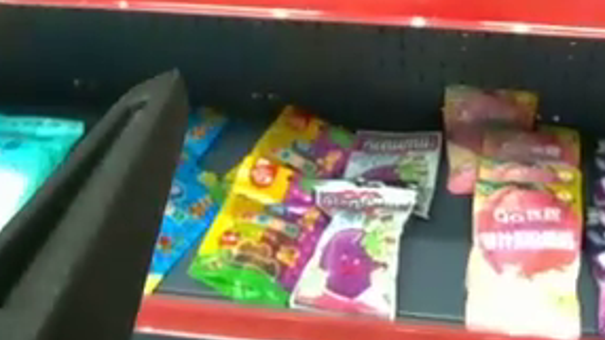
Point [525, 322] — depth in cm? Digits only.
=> 65.7
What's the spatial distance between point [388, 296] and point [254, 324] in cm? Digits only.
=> 13.6
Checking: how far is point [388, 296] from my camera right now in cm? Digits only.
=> 68.1
